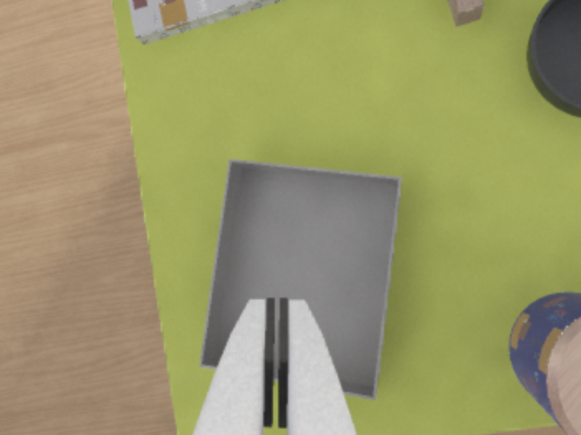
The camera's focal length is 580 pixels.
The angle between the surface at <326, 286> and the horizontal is 0 degrees.
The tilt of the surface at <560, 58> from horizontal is 0 degrees.
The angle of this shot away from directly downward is 11 degrees.
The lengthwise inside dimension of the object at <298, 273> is 13.7 cm.
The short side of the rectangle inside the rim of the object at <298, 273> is 11.3 cm.
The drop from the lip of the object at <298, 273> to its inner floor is 2.8 cm.
